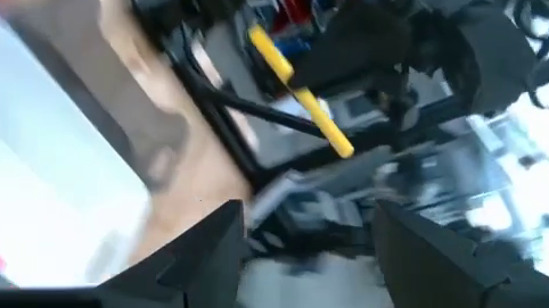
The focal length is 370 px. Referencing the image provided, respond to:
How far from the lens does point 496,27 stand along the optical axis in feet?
0.770

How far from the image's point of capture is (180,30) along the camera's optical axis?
2.065ft

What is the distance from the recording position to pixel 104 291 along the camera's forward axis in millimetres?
36

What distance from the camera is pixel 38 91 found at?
11.38 inches

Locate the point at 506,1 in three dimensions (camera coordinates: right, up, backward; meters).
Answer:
(0.158, 0.104, -0.248)

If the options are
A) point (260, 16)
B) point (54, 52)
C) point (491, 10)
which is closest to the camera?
point (491, 10)

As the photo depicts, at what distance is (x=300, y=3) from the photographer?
376.4cm

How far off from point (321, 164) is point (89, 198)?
0.476 m

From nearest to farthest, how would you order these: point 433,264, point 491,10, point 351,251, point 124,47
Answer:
1. point 433,264
2. point 491,10
3. point 124,47
4. point 351,251

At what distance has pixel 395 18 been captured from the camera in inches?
9.22

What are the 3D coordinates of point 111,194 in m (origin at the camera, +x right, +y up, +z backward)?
(-0.152, -0.038, -0.343)

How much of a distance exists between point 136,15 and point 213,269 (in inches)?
24.27

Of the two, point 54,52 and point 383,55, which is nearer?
point 383,55

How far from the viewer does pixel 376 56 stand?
0.799 ft

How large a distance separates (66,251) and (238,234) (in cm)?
30.3

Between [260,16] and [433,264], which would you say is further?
[260,16]

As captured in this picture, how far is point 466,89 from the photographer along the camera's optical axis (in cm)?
25.1

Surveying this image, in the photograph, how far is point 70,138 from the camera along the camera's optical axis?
0.314 m

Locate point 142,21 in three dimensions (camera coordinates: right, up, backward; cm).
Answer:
(-21.4, 21.7, -60.1)

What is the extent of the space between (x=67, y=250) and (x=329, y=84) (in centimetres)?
27.3

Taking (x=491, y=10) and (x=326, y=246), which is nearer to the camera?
(x=491, y=10)

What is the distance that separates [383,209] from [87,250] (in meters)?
0.311

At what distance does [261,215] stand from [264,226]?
0.118m
